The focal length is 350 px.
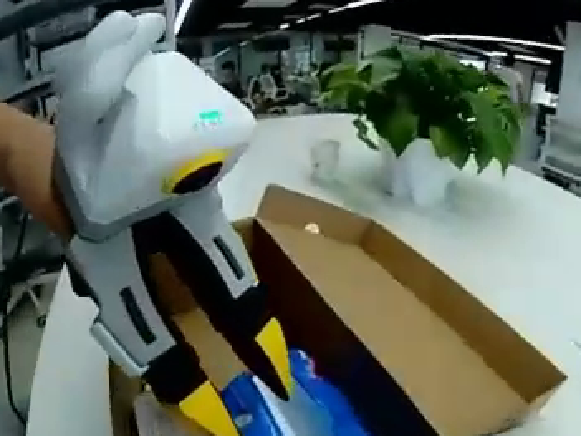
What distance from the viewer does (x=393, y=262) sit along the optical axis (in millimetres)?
387

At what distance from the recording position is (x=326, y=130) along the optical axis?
1338 mm

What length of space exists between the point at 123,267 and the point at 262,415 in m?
0.11

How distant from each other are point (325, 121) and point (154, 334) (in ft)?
5.00

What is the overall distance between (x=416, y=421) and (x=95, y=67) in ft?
0.70

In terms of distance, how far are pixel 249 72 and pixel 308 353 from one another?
20.277 ft

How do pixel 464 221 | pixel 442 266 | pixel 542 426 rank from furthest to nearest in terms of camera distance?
pixel 464 221
pixel 442 266
pixel 542 426

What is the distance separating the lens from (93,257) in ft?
0.45

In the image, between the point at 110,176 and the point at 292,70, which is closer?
the point at 110,176

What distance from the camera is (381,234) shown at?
1.358ft

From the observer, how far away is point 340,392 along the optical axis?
206 mm

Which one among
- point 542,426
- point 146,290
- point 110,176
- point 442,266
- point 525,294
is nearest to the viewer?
point 110,176

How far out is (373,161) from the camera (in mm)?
901

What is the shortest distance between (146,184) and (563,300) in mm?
475

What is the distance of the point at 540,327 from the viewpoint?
0.31 m

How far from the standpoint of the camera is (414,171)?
60.6cm

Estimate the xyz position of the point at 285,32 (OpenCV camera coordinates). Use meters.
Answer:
(-0.200, -3.355, 5.679)

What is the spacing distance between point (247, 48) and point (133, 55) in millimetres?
6370

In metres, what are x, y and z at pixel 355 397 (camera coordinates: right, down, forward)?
(0.040, 0.114, 0.200)

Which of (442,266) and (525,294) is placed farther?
(442,266)

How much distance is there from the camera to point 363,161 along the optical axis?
90.2 cm

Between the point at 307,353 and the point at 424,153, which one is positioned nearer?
the point at 307,353

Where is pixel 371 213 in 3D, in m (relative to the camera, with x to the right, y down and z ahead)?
(0.138, -0.010, 0.590)
